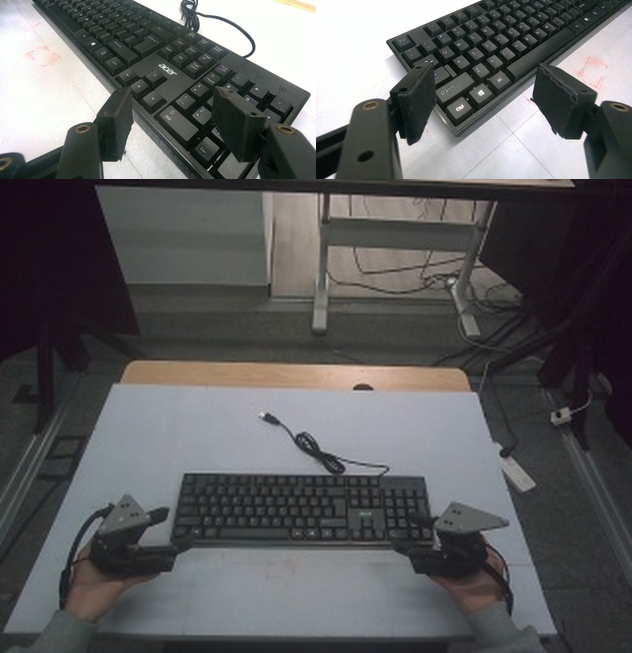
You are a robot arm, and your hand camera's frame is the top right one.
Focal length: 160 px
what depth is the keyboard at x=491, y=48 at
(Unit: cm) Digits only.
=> 17.4
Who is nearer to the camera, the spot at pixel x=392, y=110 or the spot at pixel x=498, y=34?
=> spot at pixel x=392, y=110
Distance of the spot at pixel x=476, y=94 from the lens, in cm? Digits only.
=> 14.6
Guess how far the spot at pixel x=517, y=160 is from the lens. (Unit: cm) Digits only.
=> 13.6
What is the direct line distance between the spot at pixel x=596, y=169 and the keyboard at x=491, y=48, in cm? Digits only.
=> 13.8
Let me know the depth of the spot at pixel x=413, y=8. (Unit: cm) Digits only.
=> 23.3
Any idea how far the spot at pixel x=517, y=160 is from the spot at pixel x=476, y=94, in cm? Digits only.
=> 6.6
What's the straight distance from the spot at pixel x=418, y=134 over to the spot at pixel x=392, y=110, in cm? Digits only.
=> 1.8
